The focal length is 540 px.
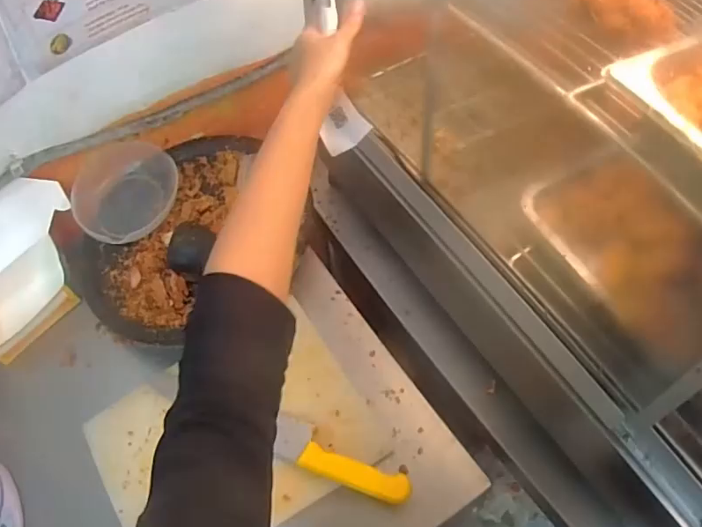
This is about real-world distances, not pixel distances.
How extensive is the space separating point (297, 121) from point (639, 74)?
263 mm

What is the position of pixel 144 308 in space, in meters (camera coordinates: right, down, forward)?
(-0.289, 0.054, 0.713)

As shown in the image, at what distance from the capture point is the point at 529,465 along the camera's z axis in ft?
1.933

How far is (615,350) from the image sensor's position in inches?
19.25

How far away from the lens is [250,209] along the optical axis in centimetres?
38.4

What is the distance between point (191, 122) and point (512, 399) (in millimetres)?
648

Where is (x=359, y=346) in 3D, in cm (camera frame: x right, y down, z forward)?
(1.0, 10.7, 70.3)

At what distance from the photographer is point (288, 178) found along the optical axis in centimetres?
41.1

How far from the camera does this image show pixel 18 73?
63.2 centimetres

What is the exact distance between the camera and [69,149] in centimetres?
76.2

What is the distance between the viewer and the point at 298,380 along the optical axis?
667 millimetres

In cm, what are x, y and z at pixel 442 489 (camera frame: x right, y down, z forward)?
(10.2, 26.9, 59.9)

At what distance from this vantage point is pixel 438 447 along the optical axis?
616 millimetres

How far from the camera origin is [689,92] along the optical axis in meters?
0.346

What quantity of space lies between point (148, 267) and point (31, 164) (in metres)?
0.269

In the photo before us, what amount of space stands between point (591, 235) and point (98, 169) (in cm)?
73.2
